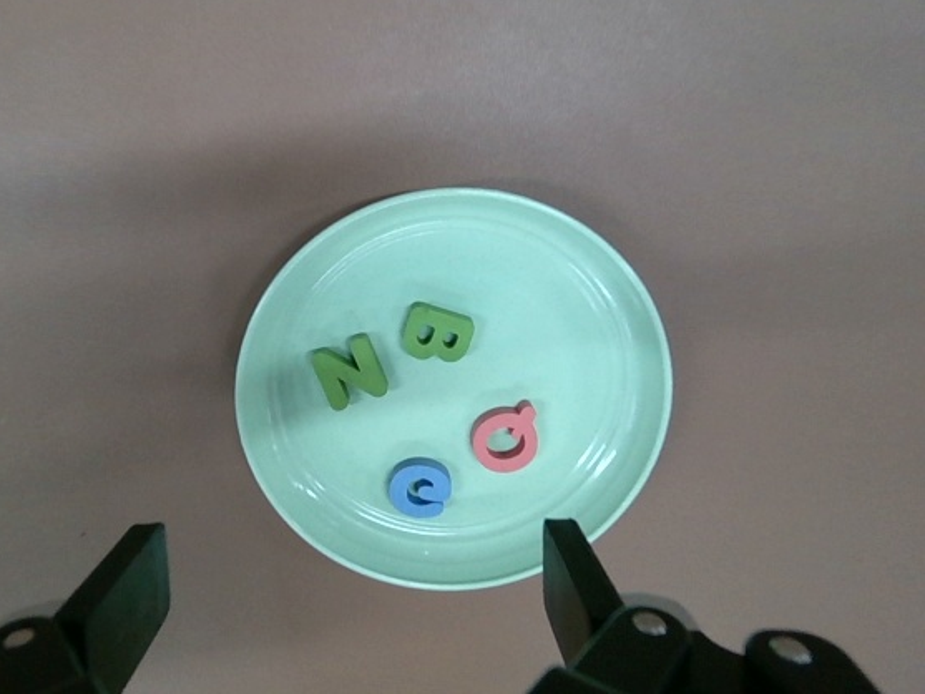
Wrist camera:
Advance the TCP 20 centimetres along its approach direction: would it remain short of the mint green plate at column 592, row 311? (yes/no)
No.

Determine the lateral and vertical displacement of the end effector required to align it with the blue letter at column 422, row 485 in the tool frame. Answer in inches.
right by 1.0, down by 2.1

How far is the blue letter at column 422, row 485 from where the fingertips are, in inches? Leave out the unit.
6.4

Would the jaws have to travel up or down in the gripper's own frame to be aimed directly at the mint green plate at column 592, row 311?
up

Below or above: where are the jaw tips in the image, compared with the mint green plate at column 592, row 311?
Below.

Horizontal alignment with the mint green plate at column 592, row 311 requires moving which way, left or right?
right

